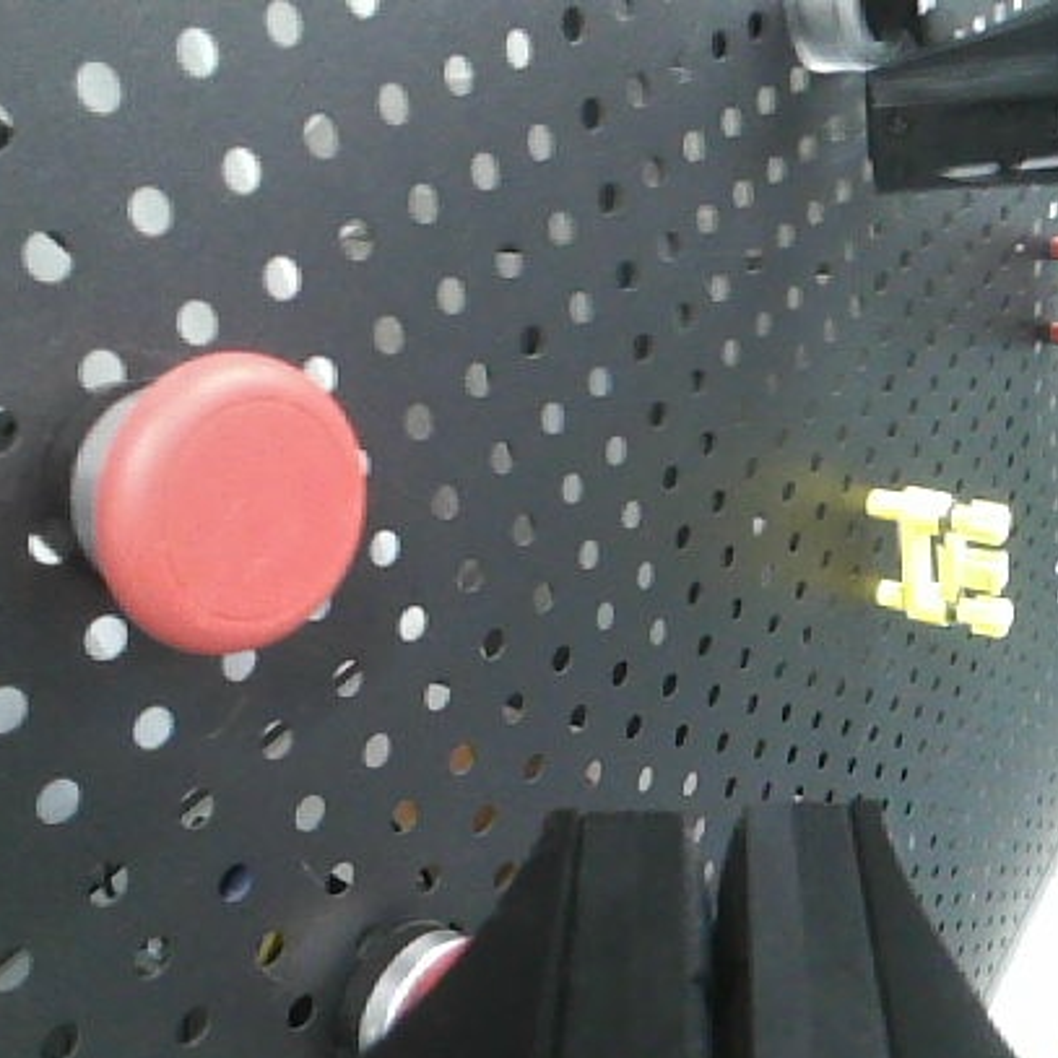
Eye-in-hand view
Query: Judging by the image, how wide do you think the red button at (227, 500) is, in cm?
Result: It's about 4.2 cm across.
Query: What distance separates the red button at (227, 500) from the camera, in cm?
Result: 18.0 cm.
